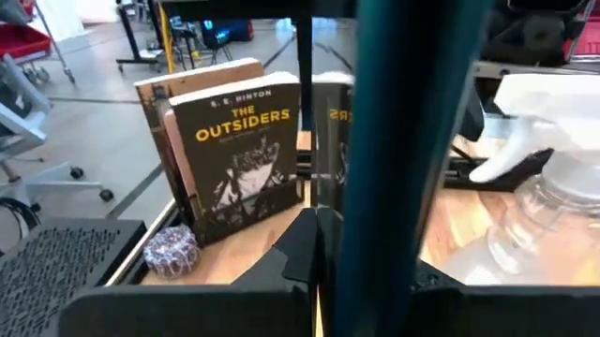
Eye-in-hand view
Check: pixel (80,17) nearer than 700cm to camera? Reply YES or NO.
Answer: YES
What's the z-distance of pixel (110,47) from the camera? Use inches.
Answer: Maybe 173.6in.
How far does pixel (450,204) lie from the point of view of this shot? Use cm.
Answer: Approximately 47.0cm.
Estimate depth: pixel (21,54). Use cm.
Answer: 293.8cm from the camera.
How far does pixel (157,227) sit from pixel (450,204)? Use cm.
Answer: Around 44.0cm.
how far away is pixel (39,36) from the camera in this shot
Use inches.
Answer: 123.9in or so.
